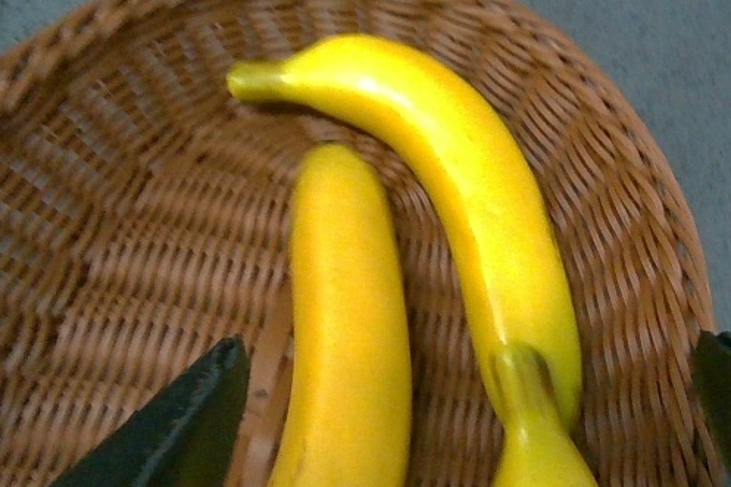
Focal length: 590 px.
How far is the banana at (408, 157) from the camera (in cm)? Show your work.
Physical size ≈ 16.3 cm
Opposite edges: (314, 44), (580, 363)
Apparent size = √((580 - 314)² + (363 - 44)²) = 415 px
Distance from the camera = focal length × physical size / apparent size = 590 × 16.3 / 415 = 23.2 cm
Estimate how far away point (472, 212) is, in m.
0.217
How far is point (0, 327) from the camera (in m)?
0.196
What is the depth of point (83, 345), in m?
0.210
